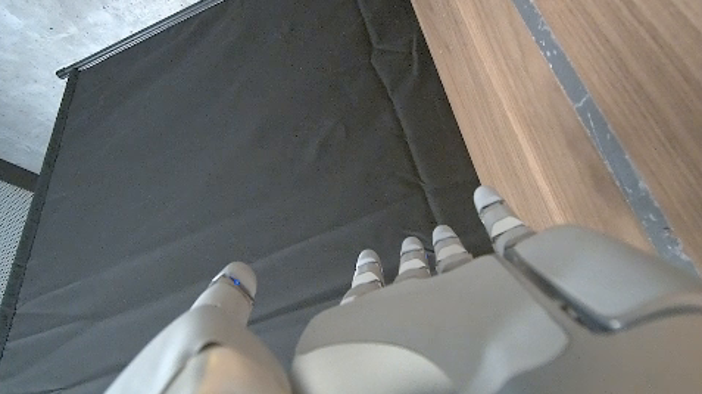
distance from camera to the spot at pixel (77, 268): 23.4 inches.
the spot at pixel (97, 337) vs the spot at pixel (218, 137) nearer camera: The spot at pixel (97, 337).
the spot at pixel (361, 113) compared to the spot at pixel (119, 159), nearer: The spot at pixel (361, 113).
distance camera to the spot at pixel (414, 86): 22.1 inches.
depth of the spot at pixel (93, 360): 19.9 inches.
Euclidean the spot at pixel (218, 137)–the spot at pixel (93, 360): 15.2 inches.
